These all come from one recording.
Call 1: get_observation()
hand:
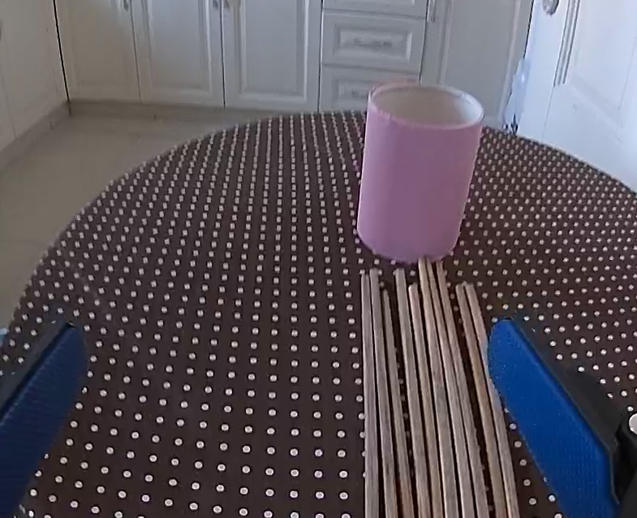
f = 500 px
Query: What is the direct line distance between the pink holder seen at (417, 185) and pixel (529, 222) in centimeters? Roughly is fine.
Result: Approximately 14 centimeters.
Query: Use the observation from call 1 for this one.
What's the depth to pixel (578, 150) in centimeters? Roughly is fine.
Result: Approximately 75 centimeters.
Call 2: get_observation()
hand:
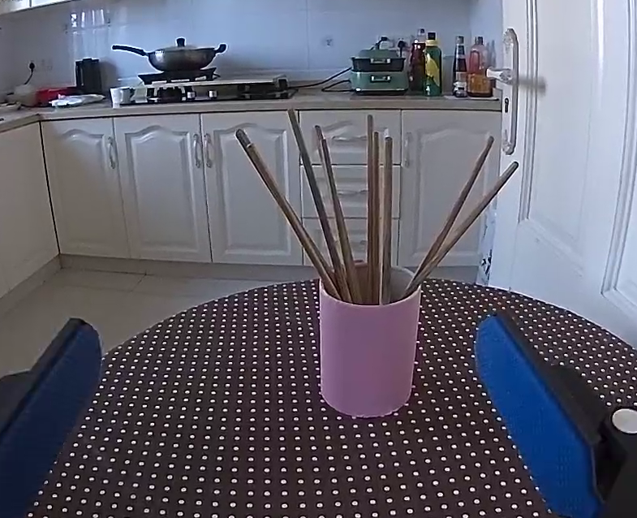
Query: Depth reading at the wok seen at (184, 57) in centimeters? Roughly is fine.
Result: Approximately 201 centimeters.
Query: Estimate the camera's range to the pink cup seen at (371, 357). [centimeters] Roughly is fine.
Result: Approximately 37 centimeters.
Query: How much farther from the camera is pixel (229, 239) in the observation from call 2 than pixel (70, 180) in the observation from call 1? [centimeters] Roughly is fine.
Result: 45 centimeters.
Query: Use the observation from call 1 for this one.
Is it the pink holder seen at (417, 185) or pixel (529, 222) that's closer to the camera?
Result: The pink holder seen at (417, 185).
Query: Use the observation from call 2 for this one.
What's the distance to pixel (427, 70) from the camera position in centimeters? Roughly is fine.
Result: Approximately 190 centimeters.
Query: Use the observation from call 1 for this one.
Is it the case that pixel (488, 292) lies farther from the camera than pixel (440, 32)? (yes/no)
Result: No.
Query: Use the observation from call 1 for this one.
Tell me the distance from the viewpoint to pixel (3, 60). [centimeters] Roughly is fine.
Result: Approximately 152 centimeters.
